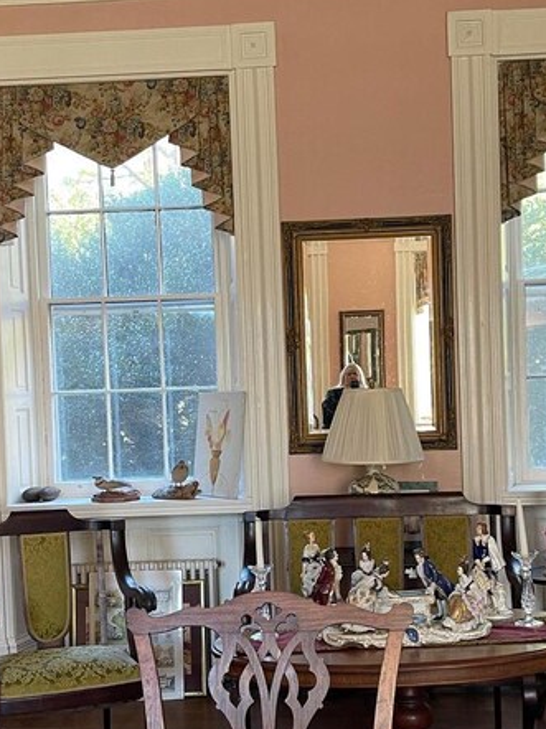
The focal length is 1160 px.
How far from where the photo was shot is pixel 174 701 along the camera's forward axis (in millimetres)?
5431

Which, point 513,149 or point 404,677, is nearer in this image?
point 404,677

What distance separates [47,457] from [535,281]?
257cm

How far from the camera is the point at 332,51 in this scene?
5.46 m

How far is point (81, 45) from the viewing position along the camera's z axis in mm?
5551

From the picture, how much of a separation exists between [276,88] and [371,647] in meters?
2.84

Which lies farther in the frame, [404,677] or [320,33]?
[320,33]

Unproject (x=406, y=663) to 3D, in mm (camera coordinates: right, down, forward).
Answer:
(409, 916, 3490)

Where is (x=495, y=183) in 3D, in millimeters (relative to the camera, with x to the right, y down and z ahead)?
(1029, -832, 5370)

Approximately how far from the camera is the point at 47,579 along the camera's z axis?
16.1 ft

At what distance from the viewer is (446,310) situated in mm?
5376

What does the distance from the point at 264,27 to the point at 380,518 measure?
234 centimetres

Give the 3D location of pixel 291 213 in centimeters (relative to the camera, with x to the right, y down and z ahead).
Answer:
(9, -70, 545)

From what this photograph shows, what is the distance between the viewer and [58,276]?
5859 millimetres

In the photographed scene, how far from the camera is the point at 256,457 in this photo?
5456mm

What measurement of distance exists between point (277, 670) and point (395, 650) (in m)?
0.24

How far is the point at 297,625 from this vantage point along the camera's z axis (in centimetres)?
232

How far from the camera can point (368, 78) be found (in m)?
5.44

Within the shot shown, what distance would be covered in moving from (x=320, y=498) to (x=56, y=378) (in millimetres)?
1543

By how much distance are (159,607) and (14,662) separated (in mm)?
1231
